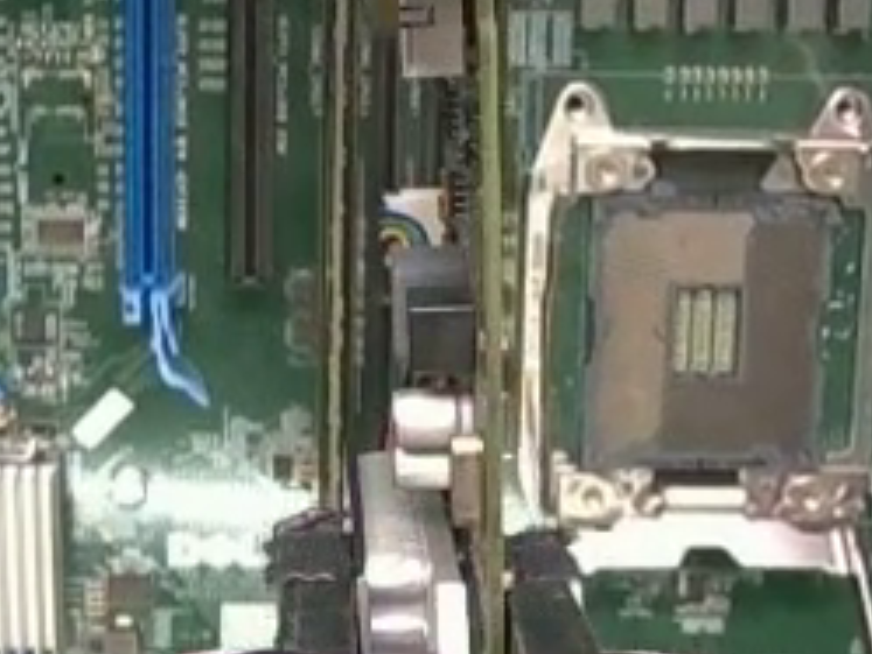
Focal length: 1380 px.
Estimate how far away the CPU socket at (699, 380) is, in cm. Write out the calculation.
True span ≈ 8.8 cm
Edge pixels: (691, 555), (711, 133)
Span in pixels = √((711 − 691)² + (555 − 133)²) = 422 px
Distance = focal length × true span ÷ span in pixels = 1380 × 8.8 ÷ 422 = 28.8 cm
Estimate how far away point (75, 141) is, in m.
0.28
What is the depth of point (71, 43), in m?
0.28
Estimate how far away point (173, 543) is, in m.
0.29
